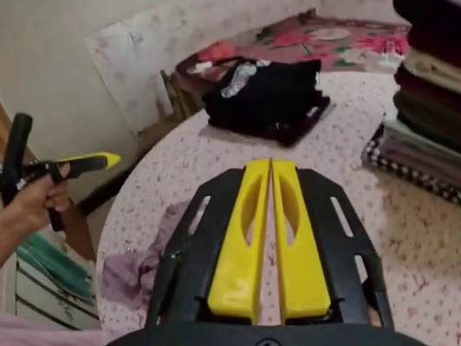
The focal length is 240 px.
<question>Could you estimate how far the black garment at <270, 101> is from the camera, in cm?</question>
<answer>66.7</answer>
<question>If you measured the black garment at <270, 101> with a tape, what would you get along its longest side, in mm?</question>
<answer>419</answer>
